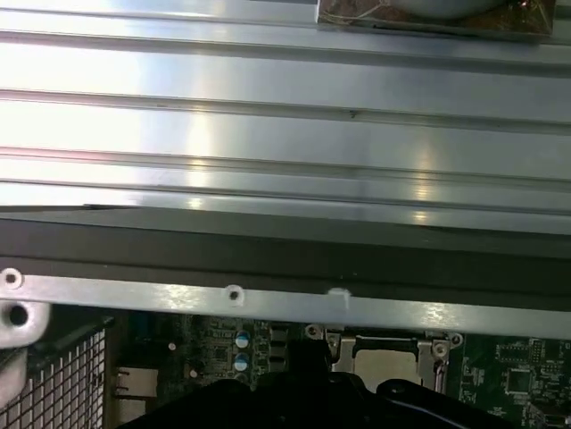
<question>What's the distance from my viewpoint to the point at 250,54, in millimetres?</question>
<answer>249 millimetres</answer>
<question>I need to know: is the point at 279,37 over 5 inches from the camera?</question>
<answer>yes</answer>
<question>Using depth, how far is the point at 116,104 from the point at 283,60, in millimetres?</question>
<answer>121 millimetres</answer>
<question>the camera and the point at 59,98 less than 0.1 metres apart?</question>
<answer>no</answer>
